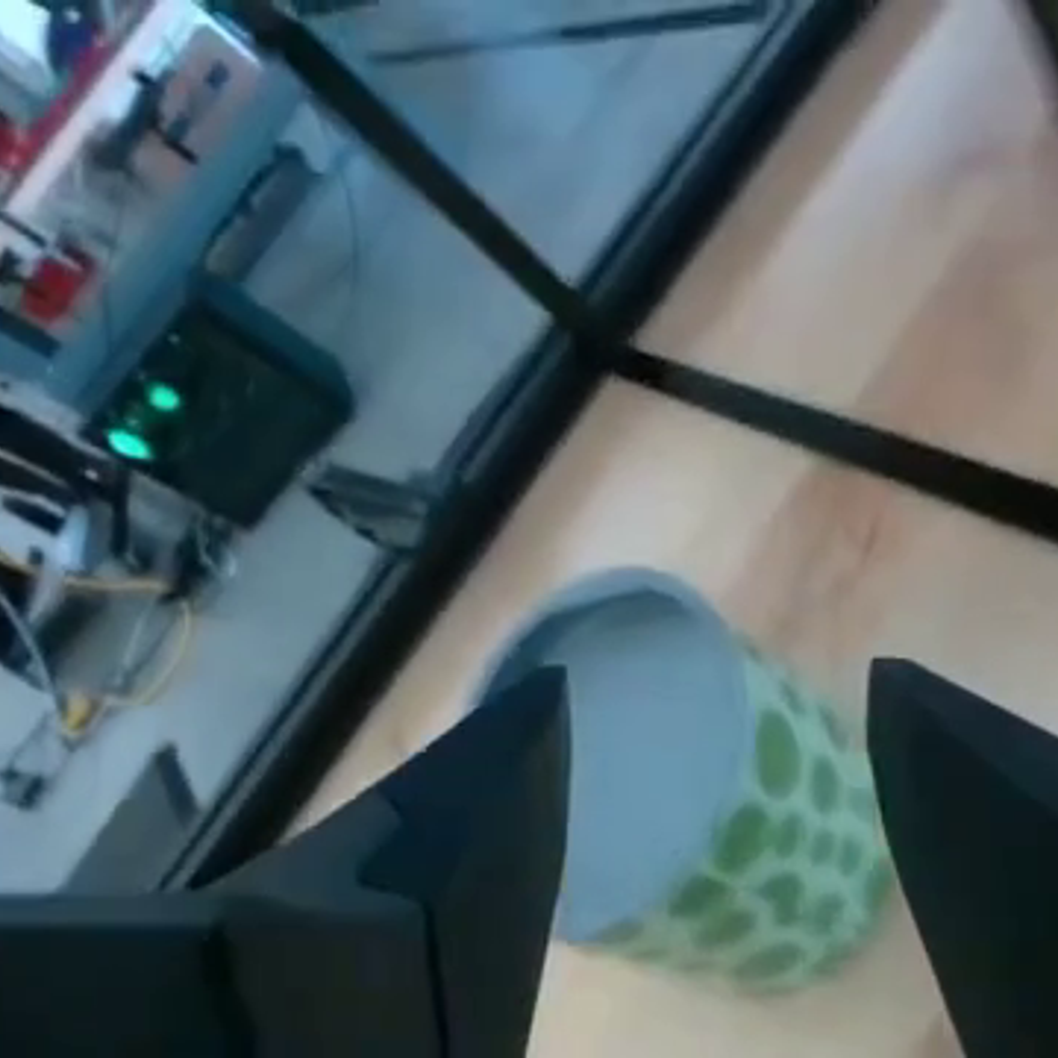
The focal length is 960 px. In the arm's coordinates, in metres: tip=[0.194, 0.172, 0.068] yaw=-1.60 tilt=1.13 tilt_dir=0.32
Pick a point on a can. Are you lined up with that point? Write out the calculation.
Can: pixel (703, 792)
Spot straight below the gripper: (983, 904)
Gap right in the image ~ -0.021 m
Gap up in the image ~ 0.006 m
Image right, in the arm's axes = (cos(yaw), sin(yaw)) = (cos(-1.60), sin(-1.60)) = (-0.029, -1.000)
Image up, in the arm's axes = (-sin(yaw), cos(yaw)) = (1.000, -0.029)
Move = gap right * image right + gap up * image up = -0.021 * (-0.029, -1.000) + 0.006 * (1.000, -0.029) = (0.007, 0.021) m
New position = tip + move = (0.194, 0.172) + (0.007, 0.021) = (0.201, 0.193) m
Length of the move = sqrt(0.007**2 + 0.021**2) = 0.022 m
Lined up (within 0.02 m)? 0.022 >= 0.02, so no
